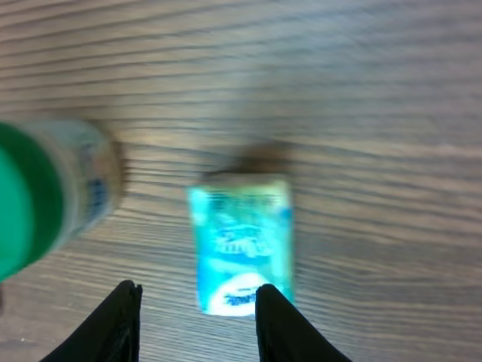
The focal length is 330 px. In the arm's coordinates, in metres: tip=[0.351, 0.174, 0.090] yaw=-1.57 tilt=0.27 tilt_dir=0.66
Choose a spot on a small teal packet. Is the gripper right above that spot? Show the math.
Small teal packet: pixel (240, 202)
Spot straight below the gripper: (229, 222)
Offset right in the picture ≈ 0.005 m
Offset up in the picture ≈ 0.010 m
Picture right, in the arm's axes = (cos(yaw), sin(yaw)) = (cos(-1.57), sin(-1.57)) = (0.001, -1.000)
Picture up, in the arm's axes = (-sin(yaw), cos(yaw)) = (1.000, 0.001)
Move = offset right · picture right + offset up · picture up = 0.005 · (0.001, -1.000) + 0.010 · (1.000, 0.001) = (0.010, -0.005) m
Goal = tip + move = (0.351, 0.174) + (0.010, -0.005) = (0.361, 0.169) m
Length of the move = √(0.010² + (-0.005)²) = 0.011 m
Lined up (within 0.02 m)? 0.011 < 0.02, so yes
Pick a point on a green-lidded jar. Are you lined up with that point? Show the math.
Green-lidded jar: pixel (3, 186)
Spot straight below the gripper: (229, 222)
Offset right in the picture ≈ -0.077 m
Offset up in the picture ≈ 0.026 m
Picture right, in the arm's axes = (cos(yaw), sin(yaw)) = (cos(-1.57), sin(-1.57)) = (0.001, -1.000)
Picture up, in the arm's axes = (-sin(yaw), cos(yaw)) = (1.000, 0.001)
Move = offset right · picture right + offset up · picture up = -0.077 · (0.001, -1.000) + 0.026 · (1.000, 0.001) = (0.026, 0.077) m
Goal = tip + move = (0.351, 0.174) + (0.026, 0.077) = (0.377, 0.251) m
Length of the move = √(0.026² + 0.077²) = 0.081 m
Lined up (within 0.02 m)? 0.081 ≥ 0.02, so no
